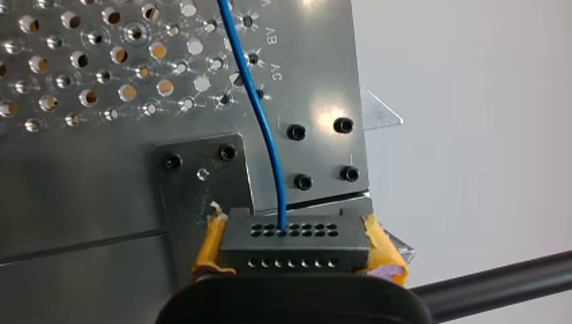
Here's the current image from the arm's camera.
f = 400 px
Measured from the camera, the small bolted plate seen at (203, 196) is 23.2 cm away.
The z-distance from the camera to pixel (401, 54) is 27.5 cm.
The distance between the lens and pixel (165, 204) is 23.0 cm.
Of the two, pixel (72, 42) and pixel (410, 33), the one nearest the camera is pixel (72, 42).
